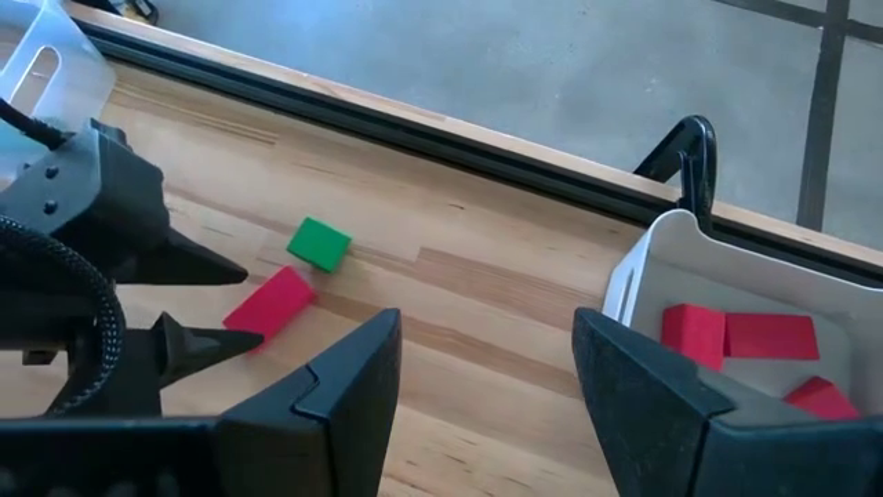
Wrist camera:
Query: Jaw opening for the small green block at column 318, row 243?
Result: 4.0 centimeters
